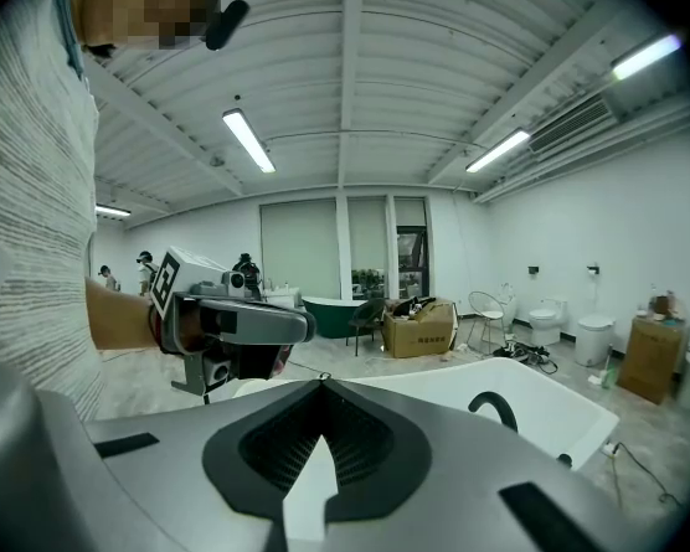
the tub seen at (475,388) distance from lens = 0.80m.
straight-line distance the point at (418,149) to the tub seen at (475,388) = 3.10m.
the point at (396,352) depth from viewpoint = 2.23m.
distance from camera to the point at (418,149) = 2.55m.
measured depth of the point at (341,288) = 3.68m.
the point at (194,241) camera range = 3.40m.
